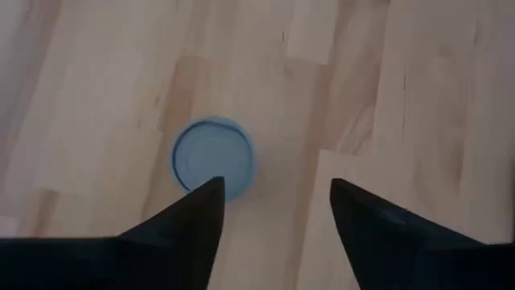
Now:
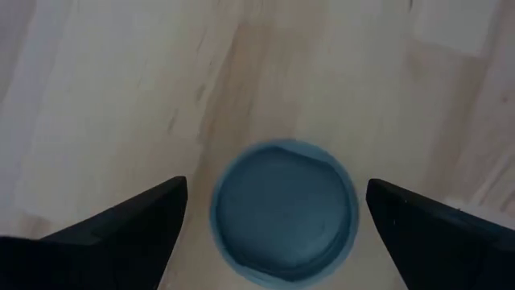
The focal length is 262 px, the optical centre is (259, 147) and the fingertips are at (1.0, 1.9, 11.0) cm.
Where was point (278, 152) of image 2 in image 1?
[208, 123]
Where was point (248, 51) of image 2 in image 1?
[186, 72]
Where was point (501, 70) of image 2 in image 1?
[340, 71]
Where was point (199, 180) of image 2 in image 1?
[161, 153]
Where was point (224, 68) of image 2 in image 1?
[171, 84]
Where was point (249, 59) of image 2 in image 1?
[187, 77]
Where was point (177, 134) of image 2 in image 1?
[143, 127]
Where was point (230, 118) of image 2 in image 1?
[177, 113]
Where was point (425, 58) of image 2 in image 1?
[294, 68]
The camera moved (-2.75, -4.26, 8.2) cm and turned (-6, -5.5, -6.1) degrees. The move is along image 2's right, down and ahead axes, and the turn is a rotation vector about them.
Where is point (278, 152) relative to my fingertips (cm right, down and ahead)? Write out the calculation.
Match in image 1: (208, 123)
Lens distortion: small
Corrected for the turn = (208, 123) rotated by (6, 5.5, 6.1) degrees = (237, 92)
Parallax in y = 92 - 152 = -60 px
Pixels from centre = 92 - 147 = -55 px
Depth = (focal length * move down - pixels from centre * move ahead) / parallax = (262 * (-4.26) - (-55) * 8.2) / (-60) = (-1116.12 - (-451)) / (-60) = -665.12 / (-60) = 11.1 cm
Right of the camera = (x - centre x) * depth / focal length = (278 - 259) * 11.1 / 262 = 0.8 cm
Down from the camera = (y - centre y) * depth / focal length = (152 - 147) * 11.1 / 262 = 0.2 cm
From the fingertips = (right, down, depth) - fingertips = (0.8, 0.2, 11.1) - (1.0, 1.9, 11.0) = (-0.2, -1.7, 0.1) cm
Would the fingertips close on that exact spot? maybe
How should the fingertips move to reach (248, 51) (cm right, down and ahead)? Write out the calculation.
Match in image 1: (186, 72)
Lens distortion: small
Corrected for the turn = (186, 72) rotated by (6, 5.5, 6.1) degrees = (220, 37)
Parallax in x = 220 - 248 = -28 px
Pixels from centre = 220 - 259 = -39 px
Depth = (focal length * move right - pixels from centre * move ahead) / parallax = (262 * (-2.75) - (-39) * 8.2) / (-28) = (-720.5 - (-319.8)) / (-28) = -400.7 / (-28) = 14.3 cm
Right of the camera = (x - centre x) * depth / focal length = (248 - 259) * 14.3 / 262 = -0.6 cm
Down from the camera = (y - centre y) * depth / focal length = (51 - 147) * 14.3 / 262 = -5.2 cm
From the fingertips = (right, down, depth) - fingertips = (-0.6, -5.2, 14.3) - (1.0, 1.9, 11.0) = (-1.6, -7.1, 3.3) cm
Would the fingertips close on that exact spot? no
